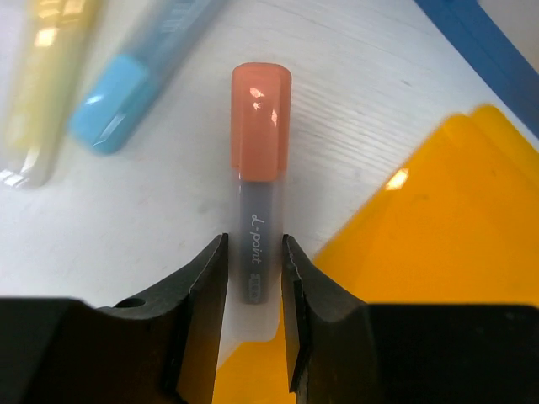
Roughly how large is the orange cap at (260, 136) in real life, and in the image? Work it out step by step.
Physical size ≈ 4.3 cm
Endpoints: (259, 181), (262, 63)
Size in pixels = √((262 − 259)² + (181 − 63)²) = 118 px
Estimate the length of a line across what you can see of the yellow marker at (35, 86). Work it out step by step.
Physical size ≈ 2.6 cm
Endpoints: (16, 80), (69, 97)
Size in pixels = √((69 − 16)² + (97 − 80)²) = 56 px
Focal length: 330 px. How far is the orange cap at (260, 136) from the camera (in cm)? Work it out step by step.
Distance from the camera = focal length × physical size / size in pixels = 330 × 4.3 / 118 = 12.0 cm
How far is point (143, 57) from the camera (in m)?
0.147
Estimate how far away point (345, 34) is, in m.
0.150
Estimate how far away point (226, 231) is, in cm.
16.9
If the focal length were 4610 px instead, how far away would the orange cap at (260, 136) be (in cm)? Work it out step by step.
Distance from the camera = focal length × physical size / size in pixels = 4610 × 4.3 / 118 = 168.0 cm
